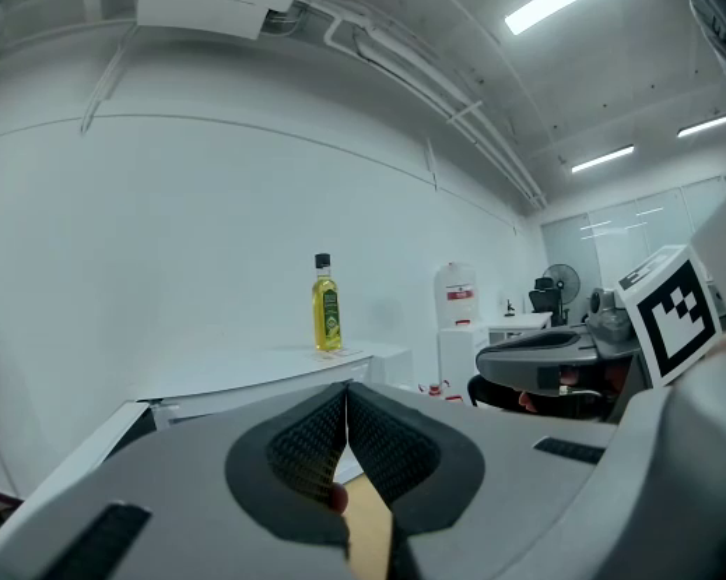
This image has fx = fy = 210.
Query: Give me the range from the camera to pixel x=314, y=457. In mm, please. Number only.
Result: 76
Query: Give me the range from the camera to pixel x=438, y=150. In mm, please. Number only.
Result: 2083
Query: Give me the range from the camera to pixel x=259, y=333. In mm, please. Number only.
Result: 867
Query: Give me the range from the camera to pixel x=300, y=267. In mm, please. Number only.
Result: 1011
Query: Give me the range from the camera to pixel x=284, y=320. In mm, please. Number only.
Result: 941
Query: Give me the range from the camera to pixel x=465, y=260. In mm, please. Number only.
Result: 2003
